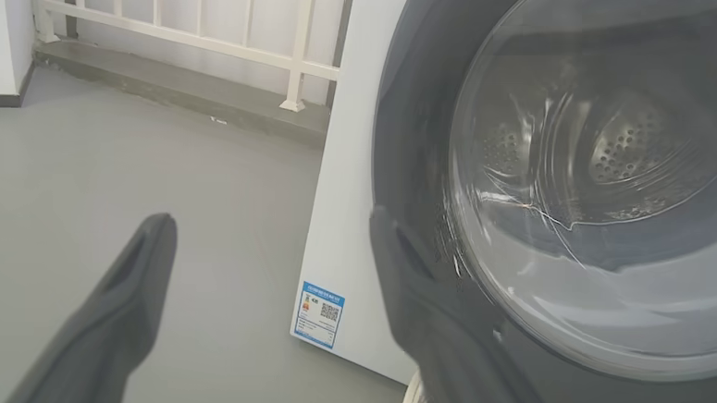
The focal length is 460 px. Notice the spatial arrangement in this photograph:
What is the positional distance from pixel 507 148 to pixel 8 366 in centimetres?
70.5

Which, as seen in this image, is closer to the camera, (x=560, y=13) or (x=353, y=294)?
(x=560, y=13)

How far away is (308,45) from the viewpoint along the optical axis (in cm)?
129.0

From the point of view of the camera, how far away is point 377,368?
2.328 feet

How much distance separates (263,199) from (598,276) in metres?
0.69

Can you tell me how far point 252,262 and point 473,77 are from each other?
0.55 metres

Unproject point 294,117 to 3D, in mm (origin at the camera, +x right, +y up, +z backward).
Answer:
(-188, 244, -1322)

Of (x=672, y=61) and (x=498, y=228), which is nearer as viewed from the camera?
(x=672, y=61)

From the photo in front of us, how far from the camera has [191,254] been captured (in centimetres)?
85.5

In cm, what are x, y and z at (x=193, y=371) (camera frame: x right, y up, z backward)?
(-23.6, -24.3, -65.9)

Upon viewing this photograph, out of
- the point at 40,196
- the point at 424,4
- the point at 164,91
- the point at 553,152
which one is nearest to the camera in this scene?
the point at 424,4

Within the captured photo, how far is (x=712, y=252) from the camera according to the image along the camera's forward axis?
532 mm

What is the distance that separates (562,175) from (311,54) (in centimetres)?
91.9

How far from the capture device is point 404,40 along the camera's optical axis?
462 mm

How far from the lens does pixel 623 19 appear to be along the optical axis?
1.477 feet

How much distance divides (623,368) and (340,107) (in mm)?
434

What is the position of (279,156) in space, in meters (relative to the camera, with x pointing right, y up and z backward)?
(-0.217, 0.121, -1.242)

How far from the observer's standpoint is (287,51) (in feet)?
4.32

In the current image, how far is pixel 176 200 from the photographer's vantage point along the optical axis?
979 millimetres

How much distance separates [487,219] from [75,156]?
38.22 inches

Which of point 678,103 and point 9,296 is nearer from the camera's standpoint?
point 678,103

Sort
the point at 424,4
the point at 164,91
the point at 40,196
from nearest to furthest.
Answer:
the point at 424,4 → the point at 40,196 → the point at 164,91

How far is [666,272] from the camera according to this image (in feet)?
1.82
